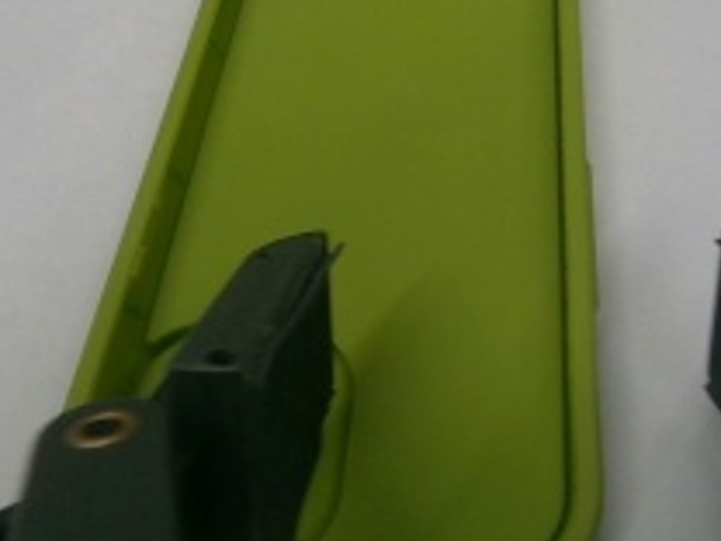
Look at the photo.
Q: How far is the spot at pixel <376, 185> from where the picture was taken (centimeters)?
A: Roughly 13.8 centimeters from the viewpoint.
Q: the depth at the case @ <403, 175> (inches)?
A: I'd say 5.4 inches.
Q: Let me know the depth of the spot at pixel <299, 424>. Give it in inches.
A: Roughly 3.2 inches.
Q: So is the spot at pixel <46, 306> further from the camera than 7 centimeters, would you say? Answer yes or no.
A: Yes.
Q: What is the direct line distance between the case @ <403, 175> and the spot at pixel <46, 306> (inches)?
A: Around 2.7 inches.
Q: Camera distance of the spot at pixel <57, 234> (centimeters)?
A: Maybe 14.8 centimeters.
